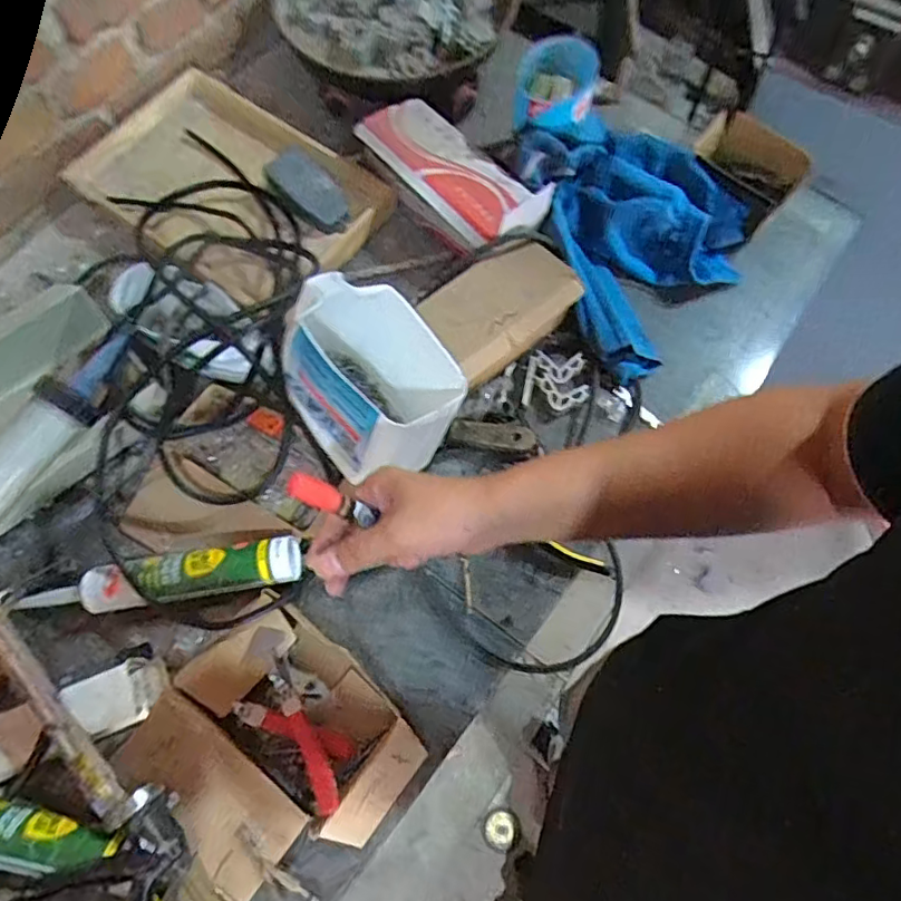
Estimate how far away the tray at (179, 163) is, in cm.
83.8
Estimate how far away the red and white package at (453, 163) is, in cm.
80.2
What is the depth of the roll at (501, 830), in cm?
127.0
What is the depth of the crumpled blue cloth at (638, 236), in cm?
80.6
